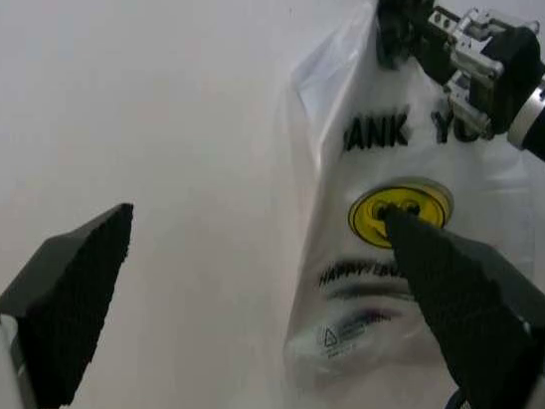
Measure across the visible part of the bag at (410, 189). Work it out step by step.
Actual size ~ 29.0 cm
Edge pixels: (297, 187), (530, 192)
Size in pixels = sqrt((530 - 297)**2 + (192 - 187)**2) = 233 px
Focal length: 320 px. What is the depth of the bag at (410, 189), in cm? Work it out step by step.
Distance from the camera = focal length * actual size / size in pixels = 320 * 29.0 / 233 = 39.8 cm
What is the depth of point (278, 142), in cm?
40.2
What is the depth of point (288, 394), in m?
0.46
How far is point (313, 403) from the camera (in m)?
0.47
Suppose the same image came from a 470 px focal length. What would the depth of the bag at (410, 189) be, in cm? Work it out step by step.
Distance from the camera = focal length * actual size / size in pixels = 470 * 29.0 / 233 = 58.5 cm
